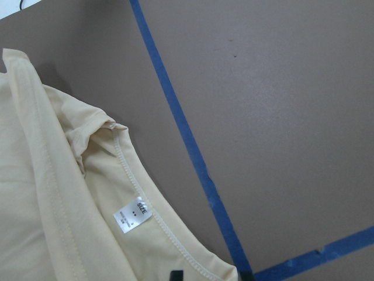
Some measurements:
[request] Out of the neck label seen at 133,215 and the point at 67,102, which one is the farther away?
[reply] the point at 67,102
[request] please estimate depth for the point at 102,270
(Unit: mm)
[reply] 200 mm
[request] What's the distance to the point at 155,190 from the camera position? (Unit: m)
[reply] 0.23 m
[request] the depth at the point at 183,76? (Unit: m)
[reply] 0.27 m
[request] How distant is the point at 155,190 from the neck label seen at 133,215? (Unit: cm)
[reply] 3 cm
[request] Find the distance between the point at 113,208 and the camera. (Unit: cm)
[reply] 23 cm
